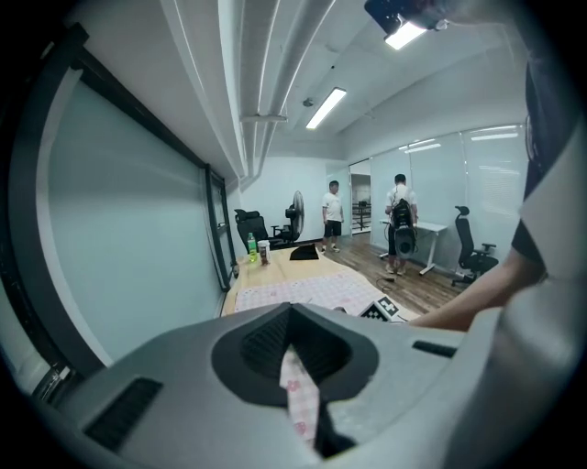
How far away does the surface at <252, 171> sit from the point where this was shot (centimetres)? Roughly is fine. 274 cm
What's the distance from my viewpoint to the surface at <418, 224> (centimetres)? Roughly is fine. 190 cm
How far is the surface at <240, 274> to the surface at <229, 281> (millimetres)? 1229 mm
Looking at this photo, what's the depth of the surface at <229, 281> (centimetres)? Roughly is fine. 191 cm
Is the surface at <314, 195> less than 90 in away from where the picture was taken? no
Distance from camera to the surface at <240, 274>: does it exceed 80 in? no
